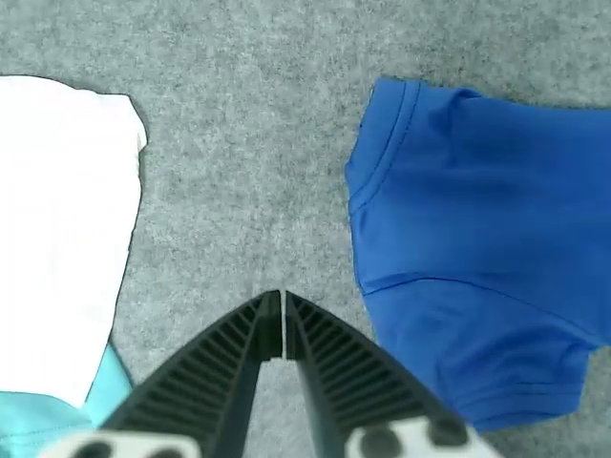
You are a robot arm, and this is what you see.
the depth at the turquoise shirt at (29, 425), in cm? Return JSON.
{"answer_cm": 26.5}
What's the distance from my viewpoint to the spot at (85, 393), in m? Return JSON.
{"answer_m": 0.270}
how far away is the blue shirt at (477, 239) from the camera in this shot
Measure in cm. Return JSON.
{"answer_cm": 24.5}
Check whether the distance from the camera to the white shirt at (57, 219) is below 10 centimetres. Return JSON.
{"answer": false}
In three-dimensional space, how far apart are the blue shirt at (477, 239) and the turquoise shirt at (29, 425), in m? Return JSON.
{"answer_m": 0.293}
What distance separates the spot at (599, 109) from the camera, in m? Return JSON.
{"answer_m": 0.257}
